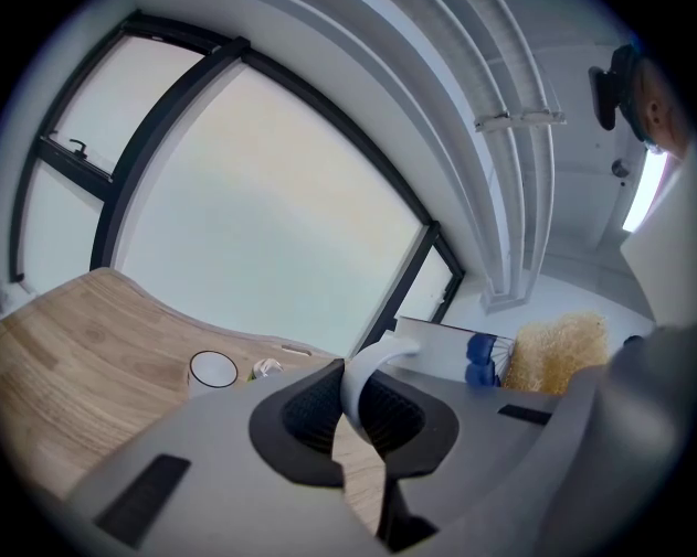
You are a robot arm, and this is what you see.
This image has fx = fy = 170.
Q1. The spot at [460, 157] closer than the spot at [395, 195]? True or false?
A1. true

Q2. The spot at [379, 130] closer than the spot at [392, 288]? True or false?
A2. true

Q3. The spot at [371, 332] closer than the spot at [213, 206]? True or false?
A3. false

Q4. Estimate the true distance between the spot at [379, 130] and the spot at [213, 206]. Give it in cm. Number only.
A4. 87.8

